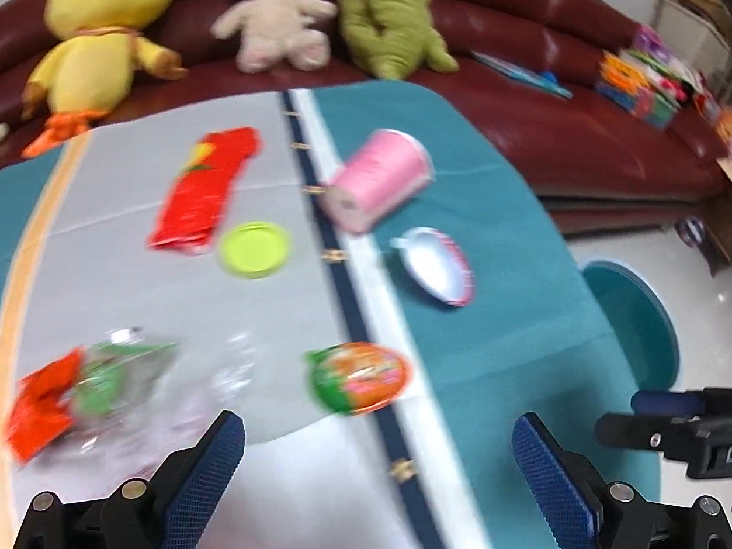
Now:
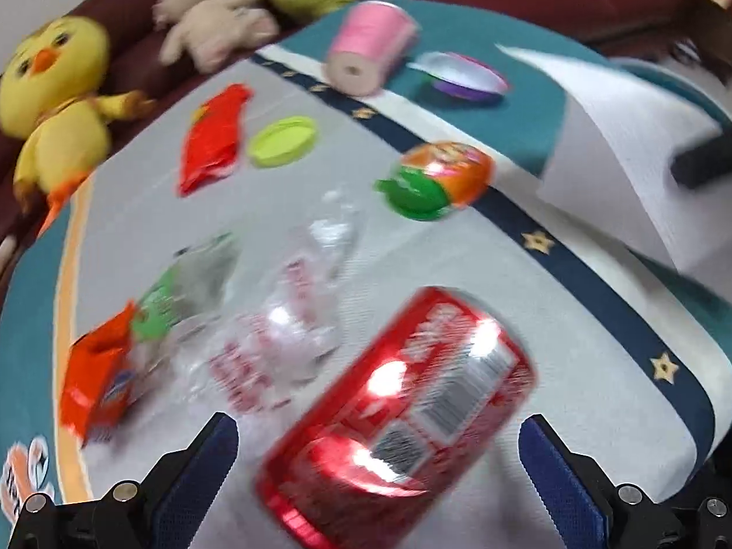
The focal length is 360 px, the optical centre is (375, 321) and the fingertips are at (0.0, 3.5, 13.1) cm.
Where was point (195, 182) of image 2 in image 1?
[165, 245]
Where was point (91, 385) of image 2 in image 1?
[36, 435]
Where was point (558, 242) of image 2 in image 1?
[421, 475]
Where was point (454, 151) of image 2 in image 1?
[379, 365]
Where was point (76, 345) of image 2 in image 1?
[27, 383]
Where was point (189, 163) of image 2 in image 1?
[166, 222]
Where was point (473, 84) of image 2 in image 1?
[438, 287]
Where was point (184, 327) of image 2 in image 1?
[116, 420]
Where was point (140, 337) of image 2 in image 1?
[81, 405]
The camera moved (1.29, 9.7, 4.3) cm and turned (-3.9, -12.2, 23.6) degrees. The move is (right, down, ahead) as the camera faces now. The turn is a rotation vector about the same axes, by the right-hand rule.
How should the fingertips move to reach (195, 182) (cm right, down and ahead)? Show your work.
In image 1: (165, 245)
Lens distortion: too large to triangulate
Estimated depth ≈ 26.3 cm
Right of the camera ≈ -15.3 cm
Down from the camera ≈ -11.9 cm
From the fingertips = (right, down, depth) - fingertips = (-15.3, -11.9, 26.3) - (0.0, 3.5, 13.1) = (-15.3, -15.4, 13.2) cm
Is that point where the fingertips would close? no
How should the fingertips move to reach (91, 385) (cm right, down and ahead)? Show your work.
In image 1: (36, 435)
Lens distortion: too large to triangulate
Estimated depth ≈ 14.2 cm
Right of the camera ≈ -14.8 cm
Down from the camera ≈ 3.3 cm
From the fingertips = (right, down, depth) - fingertips = (-14.8, 3.3, 14.2) - (0.0, 3.5, 13.1) = (-14.8, -0.2, 1.1) cm
Is that point where the fingertips would close? no
